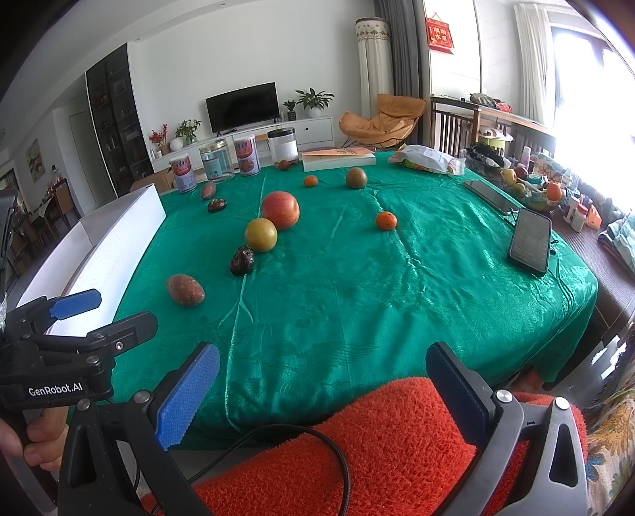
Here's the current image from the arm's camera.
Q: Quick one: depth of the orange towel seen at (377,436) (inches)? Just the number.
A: 5.1
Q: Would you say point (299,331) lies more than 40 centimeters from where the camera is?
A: No
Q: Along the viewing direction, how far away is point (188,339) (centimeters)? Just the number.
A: 25.9
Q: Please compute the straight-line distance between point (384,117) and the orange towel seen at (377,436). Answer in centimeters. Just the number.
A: 261.8
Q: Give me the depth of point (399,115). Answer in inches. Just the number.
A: 79.0
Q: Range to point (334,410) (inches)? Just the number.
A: 8.0
